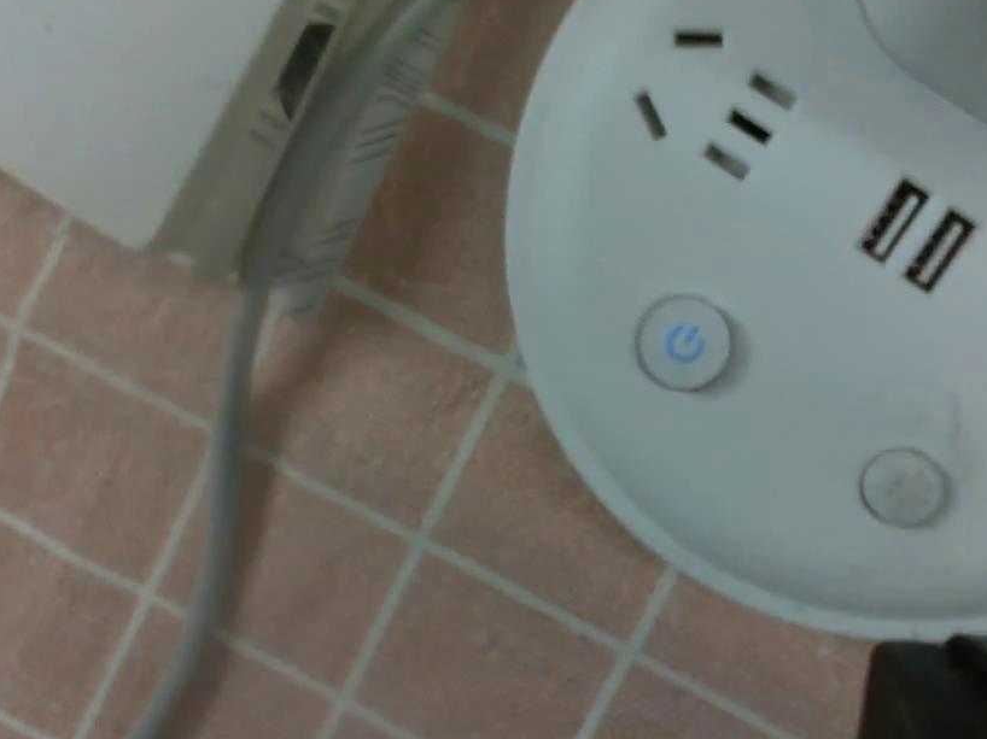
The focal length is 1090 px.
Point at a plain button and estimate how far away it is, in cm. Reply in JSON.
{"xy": [905, 487], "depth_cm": 17.8}
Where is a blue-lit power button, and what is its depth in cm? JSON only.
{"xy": [687, 345], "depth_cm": 17.9}
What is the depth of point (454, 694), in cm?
22.6
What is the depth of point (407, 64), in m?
0.208
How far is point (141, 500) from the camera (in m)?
0.230
